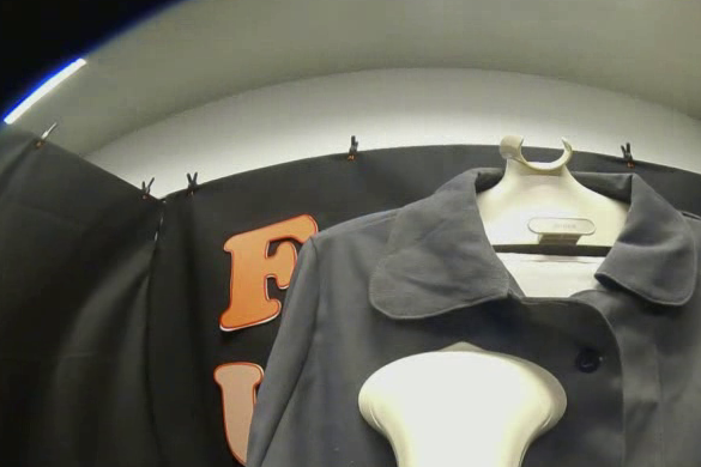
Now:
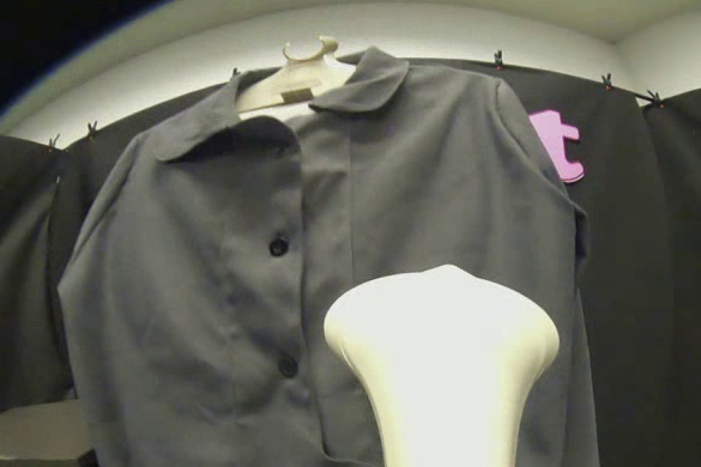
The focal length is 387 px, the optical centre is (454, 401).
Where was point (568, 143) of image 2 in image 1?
hidden
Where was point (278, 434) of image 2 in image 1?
out of view
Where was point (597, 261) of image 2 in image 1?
out of view
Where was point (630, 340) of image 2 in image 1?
out of view
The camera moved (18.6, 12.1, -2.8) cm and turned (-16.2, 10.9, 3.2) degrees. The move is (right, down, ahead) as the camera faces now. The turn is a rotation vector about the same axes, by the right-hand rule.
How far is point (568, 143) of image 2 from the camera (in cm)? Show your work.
In image 1: hidden, so can't triangulate
Depth by eye ≈ 77.8 cm
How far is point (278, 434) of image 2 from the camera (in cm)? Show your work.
In image 1: out of view, so can't triangulate
Depth by eye ≈ 27.1 cm
